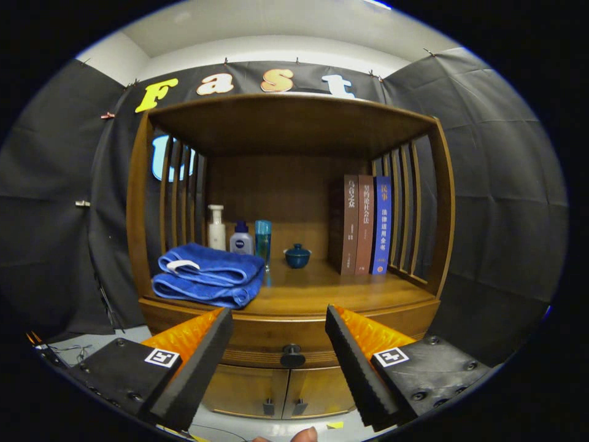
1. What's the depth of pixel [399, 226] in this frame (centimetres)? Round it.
~46 cm
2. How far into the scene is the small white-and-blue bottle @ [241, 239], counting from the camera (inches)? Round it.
~19 in
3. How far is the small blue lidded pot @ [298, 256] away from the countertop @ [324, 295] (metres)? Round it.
~0.16 m
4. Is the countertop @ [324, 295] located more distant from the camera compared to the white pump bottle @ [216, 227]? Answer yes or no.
No
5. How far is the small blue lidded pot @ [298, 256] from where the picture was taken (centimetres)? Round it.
~48 cm
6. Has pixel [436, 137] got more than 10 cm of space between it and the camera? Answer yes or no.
Yes
